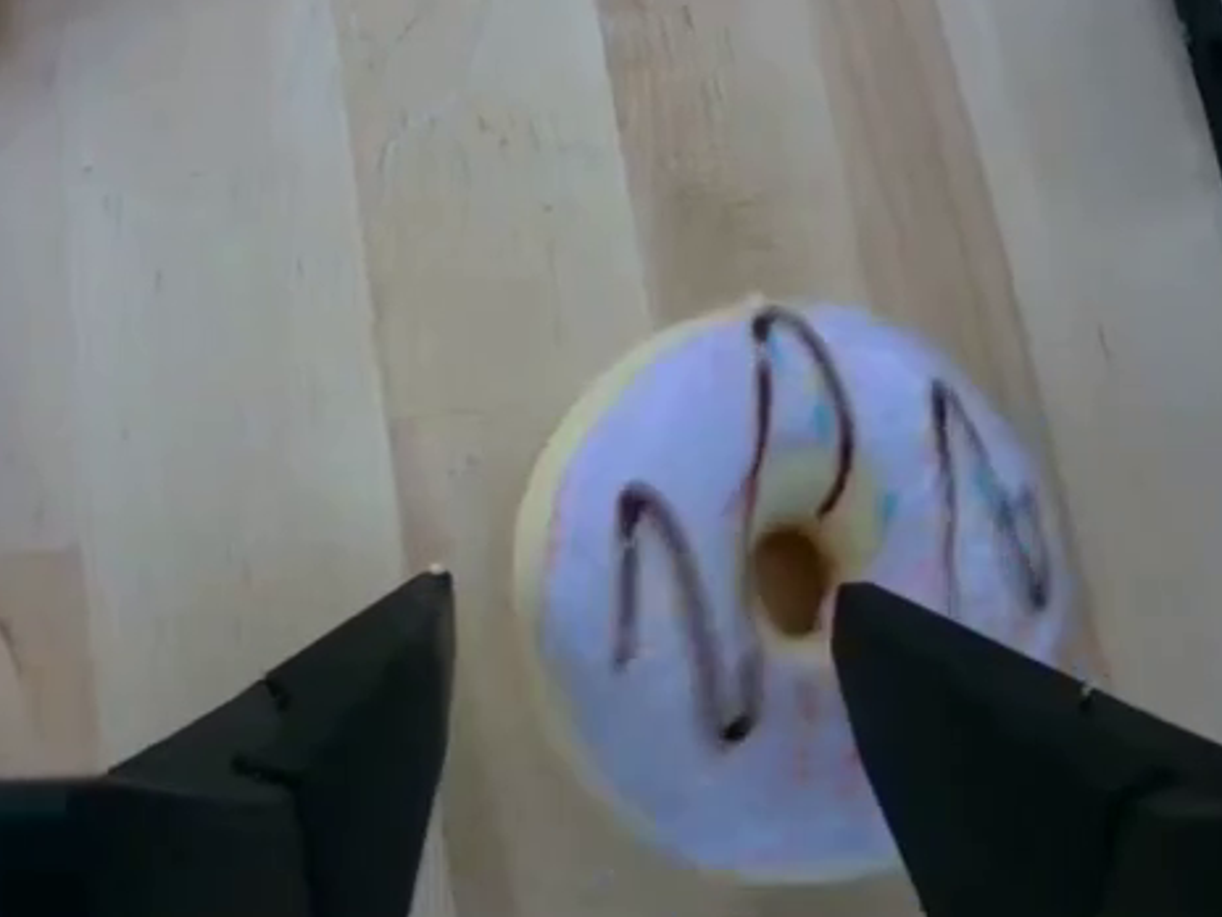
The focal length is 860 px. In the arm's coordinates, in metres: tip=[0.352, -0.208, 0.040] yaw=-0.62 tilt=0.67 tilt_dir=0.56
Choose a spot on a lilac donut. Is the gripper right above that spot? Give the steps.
Lilac donut: at (796, 588)
Spot straight below the gripper: (658, 614)
Gap right in the picture ≈ 0.022 m
Gap up in the picture ≈ 0.004 m
Picture right, in the arm's axes = (cos(yaw), sin(yaw)) = (cos(-0.62), sin(-0.62)) = (0.814, -0.581)
Picture up, in the arm's axes = (-sin(yaw), cos(yaw)) = (0.581, 0.814)
Move = gap right · picture right + gap up · picture up = 0.022 · (0.814, -0.581) + 0.004 · (0.581, 0.814) = (0.020, -0.010) m
Goal = tip + move = (0.352, -0.208) + (0.020, -0.010) = (0.372, -0.218) m
Distance to move = √(0.020² + (-0.010)²) = 0.022 m
Lined up (within 0.02 m)? 0.022 ≥ 0.02, so no
